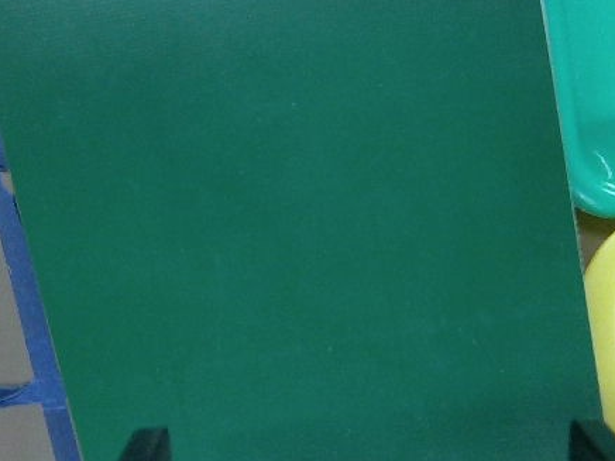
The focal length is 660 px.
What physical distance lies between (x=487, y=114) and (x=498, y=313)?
5.5 cm

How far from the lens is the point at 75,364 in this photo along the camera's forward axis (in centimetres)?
18.7

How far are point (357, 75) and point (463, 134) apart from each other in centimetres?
3.2

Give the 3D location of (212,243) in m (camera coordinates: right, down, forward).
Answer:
(-0.026, 0.003, 0.181)

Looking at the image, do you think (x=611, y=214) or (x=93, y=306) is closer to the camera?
(x=93, y=306)

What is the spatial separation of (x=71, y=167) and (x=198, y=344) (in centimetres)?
6.0

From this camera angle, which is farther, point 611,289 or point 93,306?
point 611,289

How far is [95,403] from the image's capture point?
189 mm

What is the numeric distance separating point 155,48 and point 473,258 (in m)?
0.102

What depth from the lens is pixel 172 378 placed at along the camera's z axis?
0.615 ft

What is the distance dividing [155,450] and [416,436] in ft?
0.269

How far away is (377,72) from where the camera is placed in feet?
0.564

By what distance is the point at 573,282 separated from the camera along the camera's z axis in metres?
0.179

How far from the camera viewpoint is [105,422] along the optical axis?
0.190m

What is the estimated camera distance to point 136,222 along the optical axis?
180 millimetres

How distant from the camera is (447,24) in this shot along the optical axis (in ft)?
0.555

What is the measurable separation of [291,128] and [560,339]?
9.4 cm

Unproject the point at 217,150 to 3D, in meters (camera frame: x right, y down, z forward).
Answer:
(-0.024, -0.022, 0.177)

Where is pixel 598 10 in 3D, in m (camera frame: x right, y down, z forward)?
(0.105, -0.079, 0.232)

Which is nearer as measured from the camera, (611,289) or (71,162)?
(71,162)

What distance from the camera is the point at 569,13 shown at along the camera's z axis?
0.232 metres
